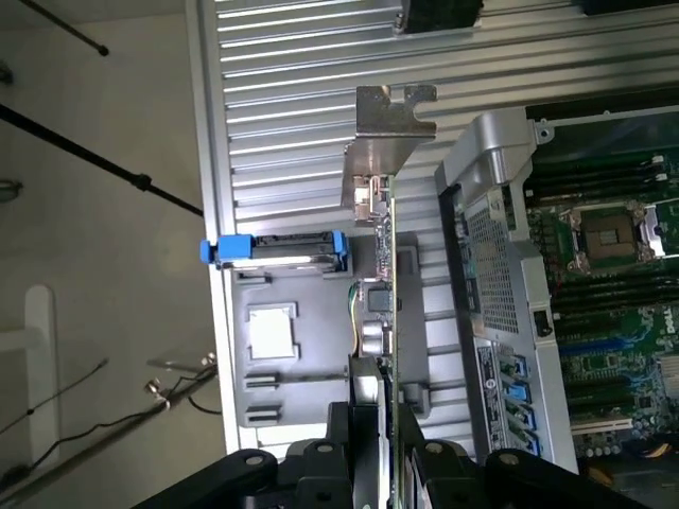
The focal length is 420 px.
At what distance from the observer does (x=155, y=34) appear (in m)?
1.417

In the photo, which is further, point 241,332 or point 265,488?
point 241,332

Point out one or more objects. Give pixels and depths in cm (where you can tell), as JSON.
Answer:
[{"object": "gpu", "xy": [380, 266]}, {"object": "worktop", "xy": [285, 105], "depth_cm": 50.7}, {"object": "open computer case", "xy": [493, 191], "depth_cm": 33.4}]

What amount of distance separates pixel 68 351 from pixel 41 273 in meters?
0.273

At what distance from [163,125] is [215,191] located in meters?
1.046

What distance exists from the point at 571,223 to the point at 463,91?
199mm

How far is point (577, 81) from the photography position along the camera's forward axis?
498 mm

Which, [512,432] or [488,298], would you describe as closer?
[488,298]

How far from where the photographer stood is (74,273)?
1346mm

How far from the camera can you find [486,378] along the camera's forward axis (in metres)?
0.453

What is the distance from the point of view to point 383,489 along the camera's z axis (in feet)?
0.407

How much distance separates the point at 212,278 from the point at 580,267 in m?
0.414

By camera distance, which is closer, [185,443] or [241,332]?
[241,332]

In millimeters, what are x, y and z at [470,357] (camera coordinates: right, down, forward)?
(145, 108, 458)

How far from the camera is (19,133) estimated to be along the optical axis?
1.402m

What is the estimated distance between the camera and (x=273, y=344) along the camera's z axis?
461 mm

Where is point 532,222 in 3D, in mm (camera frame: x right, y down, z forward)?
(217, -42, 465)

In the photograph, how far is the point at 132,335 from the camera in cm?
131.9
